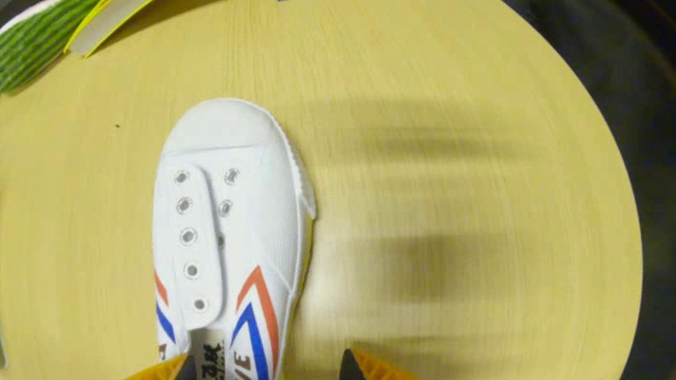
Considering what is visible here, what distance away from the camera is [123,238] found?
0.601 ft

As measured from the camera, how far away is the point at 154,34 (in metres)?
0.273

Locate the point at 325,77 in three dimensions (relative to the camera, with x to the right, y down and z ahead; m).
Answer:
(-0.005, -0.102, 0.225)

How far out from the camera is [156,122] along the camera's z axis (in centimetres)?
22.1

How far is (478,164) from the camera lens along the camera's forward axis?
195 millimetres

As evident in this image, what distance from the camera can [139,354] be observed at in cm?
15.0

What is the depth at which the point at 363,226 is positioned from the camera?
0.181 meters

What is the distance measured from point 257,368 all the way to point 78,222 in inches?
8.44

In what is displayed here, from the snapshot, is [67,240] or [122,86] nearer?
[67,240]

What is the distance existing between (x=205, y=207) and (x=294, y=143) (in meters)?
0.089

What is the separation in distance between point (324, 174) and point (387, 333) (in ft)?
0.384

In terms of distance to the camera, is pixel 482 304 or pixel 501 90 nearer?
pixel 482 304

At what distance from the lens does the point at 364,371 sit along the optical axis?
112 millimetres

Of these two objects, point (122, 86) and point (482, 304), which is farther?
point (122, 86)

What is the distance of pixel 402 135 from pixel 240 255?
0.454ft

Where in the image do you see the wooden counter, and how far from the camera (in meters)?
(459, 177), 0.191 meters

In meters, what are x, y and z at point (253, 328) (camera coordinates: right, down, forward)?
(-0.036, 0.070, 0.119)

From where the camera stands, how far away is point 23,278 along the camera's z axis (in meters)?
0.174
